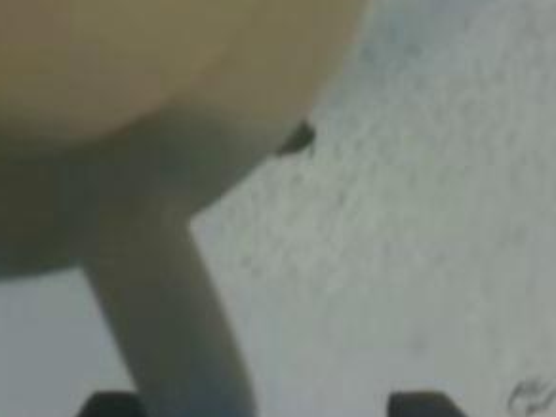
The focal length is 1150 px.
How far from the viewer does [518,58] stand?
0.620ft

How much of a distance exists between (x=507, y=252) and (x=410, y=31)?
0.142 feet

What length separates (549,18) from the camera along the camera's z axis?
18.9 centimetres

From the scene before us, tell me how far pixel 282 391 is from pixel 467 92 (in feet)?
0.189

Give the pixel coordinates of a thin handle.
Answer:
(176, 343)

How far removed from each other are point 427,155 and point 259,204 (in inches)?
1.14

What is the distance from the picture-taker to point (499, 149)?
0.634ft

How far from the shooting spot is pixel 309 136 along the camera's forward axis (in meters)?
0.182

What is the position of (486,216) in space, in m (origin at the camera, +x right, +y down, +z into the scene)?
(0.035, 0.001, 0.196)

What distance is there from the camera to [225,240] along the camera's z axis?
0.183m

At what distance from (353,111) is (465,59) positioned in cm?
2.0

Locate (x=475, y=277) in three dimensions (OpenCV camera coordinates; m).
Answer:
(0.033, 0.011, 0.199)

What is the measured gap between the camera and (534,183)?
19.7 centimetres

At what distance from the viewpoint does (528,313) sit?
20.5 centimetres

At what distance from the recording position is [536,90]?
192mm
